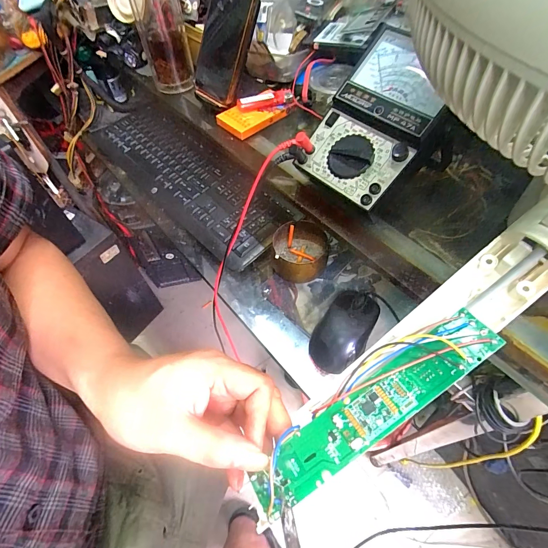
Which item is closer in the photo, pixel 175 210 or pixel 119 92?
pixel 175 210

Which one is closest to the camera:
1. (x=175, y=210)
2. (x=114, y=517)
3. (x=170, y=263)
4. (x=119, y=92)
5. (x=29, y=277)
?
(x=29, y=277)

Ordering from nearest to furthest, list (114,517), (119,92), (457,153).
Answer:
1. (114,517)
2. (457,153)
3. (119,92)

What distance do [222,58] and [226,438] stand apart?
1.190 metres

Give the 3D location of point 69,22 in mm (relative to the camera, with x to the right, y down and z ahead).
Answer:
(-369, -453, 592)

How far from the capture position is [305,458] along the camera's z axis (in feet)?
0.715

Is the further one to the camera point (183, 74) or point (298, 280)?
point (183, 74)

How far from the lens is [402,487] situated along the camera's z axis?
2.910 feet

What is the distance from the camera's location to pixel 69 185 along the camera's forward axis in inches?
33.29

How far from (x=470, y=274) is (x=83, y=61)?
0.836m

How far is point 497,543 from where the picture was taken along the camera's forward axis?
82.7cm

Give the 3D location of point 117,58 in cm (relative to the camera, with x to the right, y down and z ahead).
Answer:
(-27.2, -37.4, 56.9)

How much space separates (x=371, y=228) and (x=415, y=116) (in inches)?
4.40

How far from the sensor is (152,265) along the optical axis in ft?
3.818

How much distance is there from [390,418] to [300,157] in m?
0.265

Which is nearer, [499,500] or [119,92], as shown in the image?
[119,92]

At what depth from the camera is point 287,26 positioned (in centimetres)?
49.8

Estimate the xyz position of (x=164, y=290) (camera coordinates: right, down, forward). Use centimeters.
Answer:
(-42.5, 6.3, 126.8)

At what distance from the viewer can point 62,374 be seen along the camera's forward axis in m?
0.268

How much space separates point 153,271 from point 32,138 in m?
0.579

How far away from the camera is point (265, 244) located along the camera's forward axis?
0.474 metres

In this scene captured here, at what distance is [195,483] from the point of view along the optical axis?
47.0 centimetres

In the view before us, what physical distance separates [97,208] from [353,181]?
0.858m
